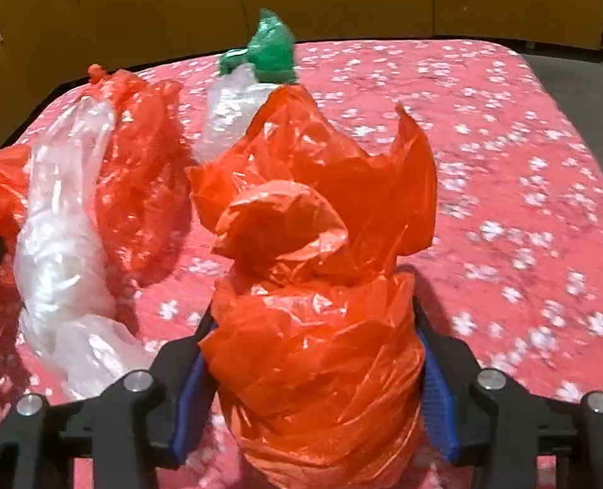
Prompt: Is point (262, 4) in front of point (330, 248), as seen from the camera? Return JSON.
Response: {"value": false}

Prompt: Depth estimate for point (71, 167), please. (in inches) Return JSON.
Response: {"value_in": 7}

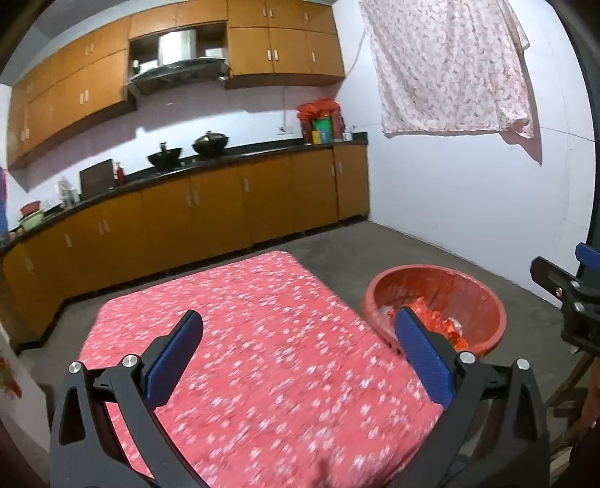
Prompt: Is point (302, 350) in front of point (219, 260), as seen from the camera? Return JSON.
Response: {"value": true}

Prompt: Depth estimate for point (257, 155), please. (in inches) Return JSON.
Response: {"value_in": 64}

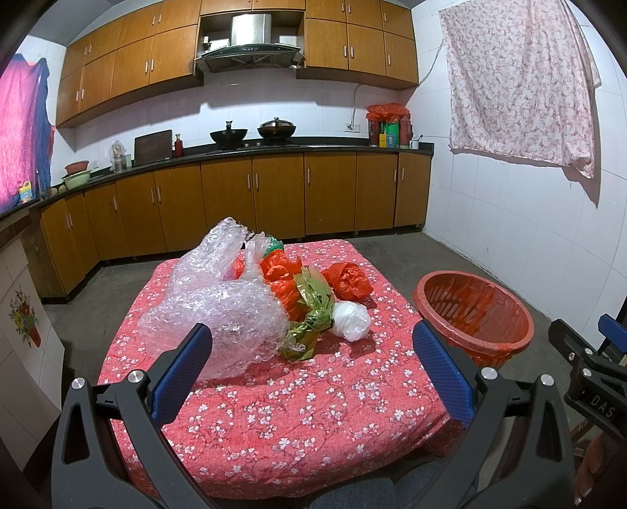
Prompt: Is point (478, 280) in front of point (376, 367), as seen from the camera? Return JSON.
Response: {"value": false}

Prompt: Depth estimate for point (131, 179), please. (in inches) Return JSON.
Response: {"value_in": 55}

